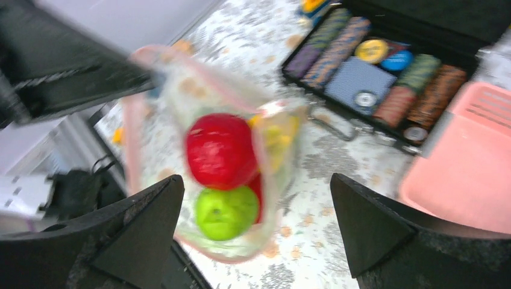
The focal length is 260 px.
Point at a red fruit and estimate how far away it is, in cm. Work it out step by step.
Pixel: (220, 156)
Edges: (213, 114), (226, 190)
Apparent size = √((226 - 213)² + (190 - 114)²) = 77 px
True size ≈ 7.1 cm
Depth = focal length × true size / apparent size = 260 × 7.1 / 77 = 24.0 cm
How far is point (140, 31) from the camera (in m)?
0.664
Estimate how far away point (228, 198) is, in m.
0.258
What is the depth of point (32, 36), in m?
0.149
